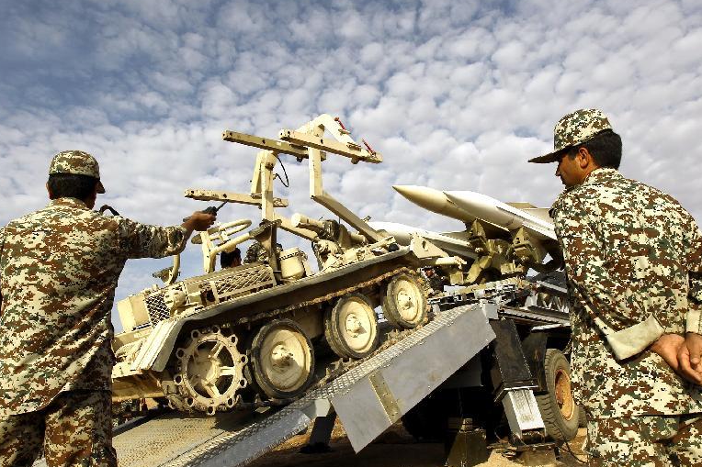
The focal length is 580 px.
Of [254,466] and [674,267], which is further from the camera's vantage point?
[254,466]

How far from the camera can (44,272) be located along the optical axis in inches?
107

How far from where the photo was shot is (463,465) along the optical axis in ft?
20.7

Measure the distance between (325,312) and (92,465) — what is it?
14.9ft

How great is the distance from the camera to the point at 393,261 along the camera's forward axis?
317 inches

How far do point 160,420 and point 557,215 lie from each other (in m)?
5.72

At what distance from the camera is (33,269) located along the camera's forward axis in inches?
107

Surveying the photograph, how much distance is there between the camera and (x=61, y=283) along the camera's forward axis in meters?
2.74

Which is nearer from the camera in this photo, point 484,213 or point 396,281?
point 396,281

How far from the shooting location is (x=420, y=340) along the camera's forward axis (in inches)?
227

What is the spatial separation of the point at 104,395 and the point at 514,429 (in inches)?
190

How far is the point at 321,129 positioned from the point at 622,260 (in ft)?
22.2

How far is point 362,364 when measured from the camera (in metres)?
6.20

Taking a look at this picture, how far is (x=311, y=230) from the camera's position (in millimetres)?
8239

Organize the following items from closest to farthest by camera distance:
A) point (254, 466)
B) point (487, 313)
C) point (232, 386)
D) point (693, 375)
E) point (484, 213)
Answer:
1. point (693, 375)
2. point (232, 386)
3. point (487, 313)
4. point (254, 466)
5. point (484, 213)

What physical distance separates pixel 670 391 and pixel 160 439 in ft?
15.7

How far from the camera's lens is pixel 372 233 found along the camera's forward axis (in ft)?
27.3

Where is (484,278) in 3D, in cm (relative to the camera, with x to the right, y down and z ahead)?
(276, 93, 1196)

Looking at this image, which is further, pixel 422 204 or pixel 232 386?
pixel 422 204

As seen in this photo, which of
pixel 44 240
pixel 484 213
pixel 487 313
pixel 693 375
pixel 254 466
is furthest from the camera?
pixel 484 213

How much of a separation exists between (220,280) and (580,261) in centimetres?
434

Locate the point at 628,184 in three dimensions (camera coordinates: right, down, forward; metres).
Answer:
(1.15, -0.20, 2.40)

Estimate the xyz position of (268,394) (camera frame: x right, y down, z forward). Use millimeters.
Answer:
(-811, 1597, 5749)
